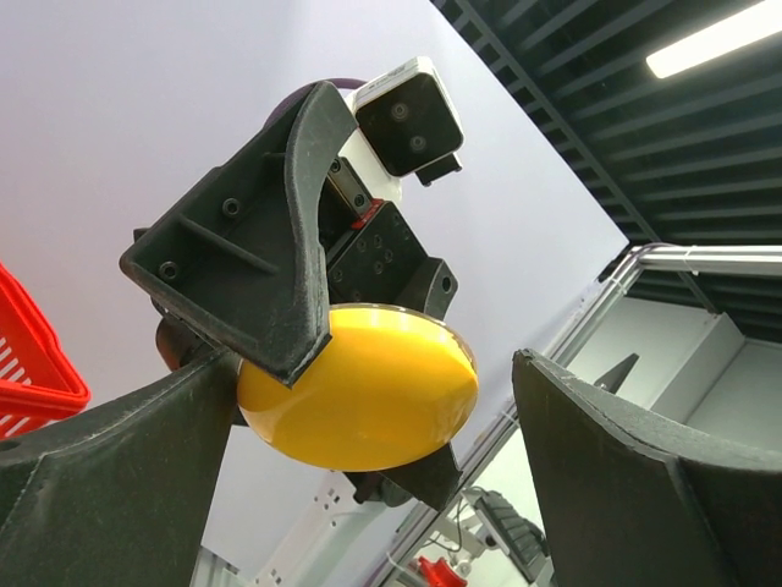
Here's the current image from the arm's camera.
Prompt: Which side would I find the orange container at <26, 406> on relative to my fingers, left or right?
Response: left

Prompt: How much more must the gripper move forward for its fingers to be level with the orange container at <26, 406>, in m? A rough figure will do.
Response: 0.10

